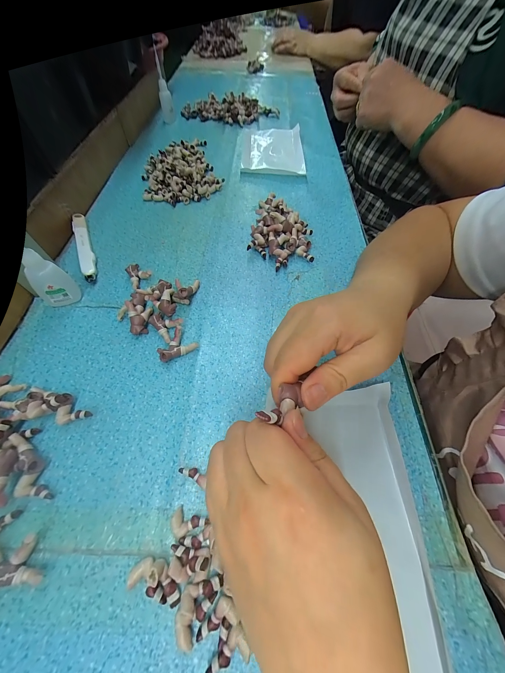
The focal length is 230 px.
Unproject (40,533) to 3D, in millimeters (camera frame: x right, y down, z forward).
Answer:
(-151, 140, 167)

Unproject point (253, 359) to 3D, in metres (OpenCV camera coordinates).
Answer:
(0.001, 0.023, 0.240)

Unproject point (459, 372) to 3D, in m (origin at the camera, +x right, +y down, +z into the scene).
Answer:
(0.214, 0.037, 0.243)

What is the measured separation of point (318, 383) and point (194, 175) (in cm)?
40.0

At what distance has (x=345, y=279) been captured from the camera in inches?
11.72

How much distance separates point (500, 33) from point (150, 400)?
582 mm

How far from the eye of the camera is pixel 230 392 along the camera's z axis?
22.2cm

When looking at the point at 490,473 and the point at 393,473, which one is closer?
the point at 393,473

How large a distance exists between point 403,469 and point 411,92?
0.50 metres

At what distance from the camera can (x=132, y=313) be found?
0.791 feet

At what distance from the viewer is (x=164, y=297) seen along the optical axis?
251mm

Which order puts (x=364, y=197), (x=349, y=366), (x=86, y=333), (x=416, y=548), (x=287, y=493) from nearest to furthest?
(x=287, y=493)
(x=349, y=366)
(x=416, y=548)
(x=86, y=333)
(x=364, y=197)

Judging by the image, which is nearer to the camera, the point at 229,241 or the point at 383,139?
the point at 229,241

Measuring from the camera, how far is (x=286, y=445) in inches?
4.39

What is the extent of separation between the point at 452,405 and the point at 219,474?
249 mm

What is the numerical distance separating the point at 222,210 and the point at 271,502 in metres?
0.38

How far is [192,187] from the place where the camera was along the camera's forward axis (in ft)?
1.23

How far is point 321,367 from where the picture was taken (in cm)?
14.3

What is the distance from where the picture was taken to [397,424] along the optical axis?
21.2 cm

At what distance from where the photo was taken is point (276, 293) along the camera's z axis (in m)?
0.28

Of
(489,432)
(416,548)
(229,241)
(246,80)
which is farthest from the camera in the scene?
(246,80)

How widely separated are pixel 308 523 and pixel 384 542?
0.429ft

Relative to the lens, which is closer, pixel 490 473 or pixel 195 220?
pixel 490 473
